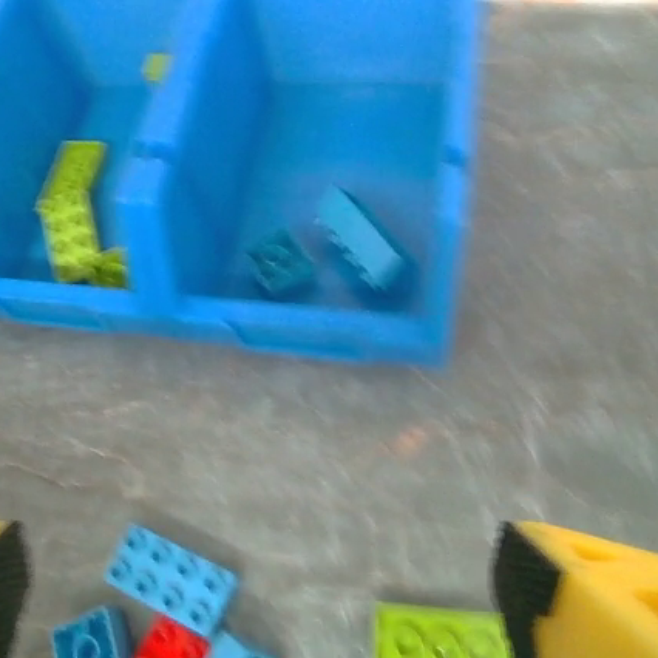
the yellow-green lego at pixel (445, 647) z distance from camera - 27.5 centimeters
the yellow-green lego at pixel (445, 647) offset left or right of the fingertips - Right by 8.6 centimeters
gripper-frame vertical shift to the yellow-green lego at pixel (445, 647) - Down by 18.2 centimeters
